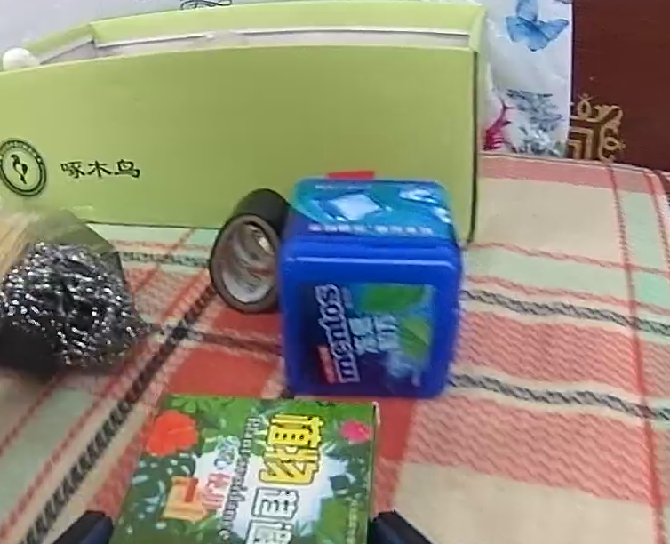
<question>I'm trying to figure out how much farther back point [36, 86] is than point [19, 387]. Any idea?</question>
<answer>Around 76 mm.</answer>
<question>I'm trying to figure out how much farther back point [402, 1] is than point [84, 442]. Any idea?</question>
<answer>Around 193 mm.</answer>
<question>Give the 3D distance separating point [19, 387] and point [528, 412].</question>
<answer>Around 179 mm.</answer>
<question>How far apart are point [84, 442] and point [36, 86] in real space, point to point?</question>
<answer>Around 191 mm.</answer>
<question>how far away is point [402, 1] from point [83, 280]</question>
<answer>Around 278 mm.</answer>
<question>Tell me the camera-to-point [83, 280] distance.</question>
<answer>Around 206 mm.</answer>
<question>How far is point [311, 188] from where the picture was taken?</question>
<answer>Around 222 mm.</answer>
